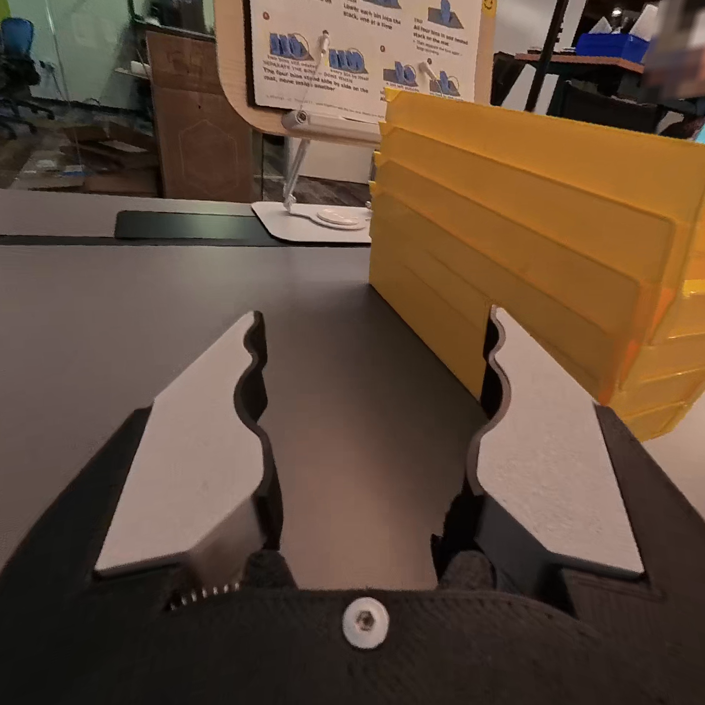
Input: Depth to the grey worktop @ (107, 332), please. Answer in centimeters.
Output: Around 29.6 cm
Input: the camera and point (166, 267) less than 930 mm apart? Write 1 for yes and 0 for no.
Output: 1
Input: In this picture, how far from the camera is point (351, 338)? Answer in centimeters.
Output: Around 33.3 cm
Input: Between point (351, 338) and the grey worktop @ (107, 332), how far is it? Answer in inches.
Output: Around 7.0 in
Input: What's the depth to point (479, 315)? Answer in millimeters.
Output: Around 263 mm
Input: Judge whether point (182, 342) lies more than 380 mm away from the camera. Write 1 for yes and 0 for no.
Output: 0
